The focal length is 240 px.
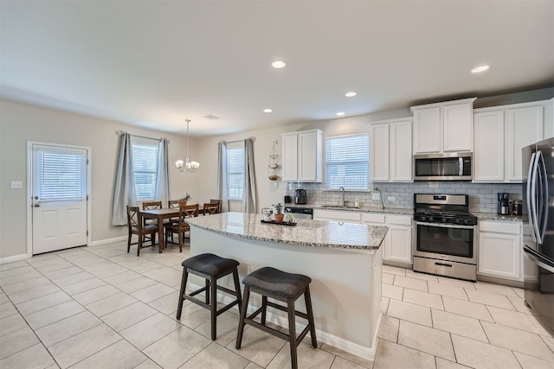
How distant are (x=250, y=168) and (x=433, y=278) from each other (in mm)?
4224

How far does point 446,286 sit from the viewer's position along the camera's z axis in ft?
10.8

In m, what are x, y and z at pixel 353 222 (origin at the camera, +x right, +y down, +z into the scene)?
(1.33, 0.66, 4.23)

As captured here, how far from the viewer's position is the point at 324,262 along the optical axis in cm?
212

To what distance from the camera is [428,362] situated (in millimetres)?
1908

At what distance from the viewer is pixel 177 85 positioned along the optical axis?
3.32 meters

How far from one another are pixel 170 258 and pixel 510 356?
4.56 m

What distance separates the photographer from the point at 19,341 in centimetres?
215

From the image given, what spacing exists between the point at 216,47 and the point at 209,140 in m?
4.87

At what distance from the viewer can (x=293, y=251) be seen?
2.26 m

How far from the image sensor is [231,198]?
21.5 ft

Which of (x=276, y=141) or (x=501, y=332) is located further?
(x=276, y=141)

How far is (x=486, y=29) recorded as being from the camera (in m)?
2.09

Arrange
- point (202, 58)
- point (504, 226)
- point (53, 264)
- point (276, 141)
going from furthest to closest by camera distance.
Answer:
point (276, 141) → point (53, 264) → point (504, 226) → point (202, 58)

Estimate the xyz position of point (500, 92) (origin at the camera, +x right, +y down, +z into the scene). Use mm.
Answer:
(3197, -1323, 3479)

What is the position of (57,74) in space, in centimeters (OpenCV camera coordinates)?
(-272, -136, 302)

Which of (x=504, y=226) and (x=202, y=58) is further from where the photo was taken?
(x=504, y=226)

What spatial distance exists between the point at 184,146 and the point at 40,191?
3.23 meters

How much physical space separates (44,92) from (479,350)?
605 cm

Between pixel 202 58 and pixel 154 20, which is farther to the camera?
pixel 202 58

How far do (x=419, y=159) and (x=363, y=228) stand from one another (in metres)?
2.12

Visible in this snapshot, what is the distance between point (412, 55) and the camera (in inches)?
99.3

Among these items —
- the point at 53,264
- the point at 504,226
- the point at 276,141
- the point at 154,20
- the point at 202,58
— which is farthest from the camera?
the point at 276,141
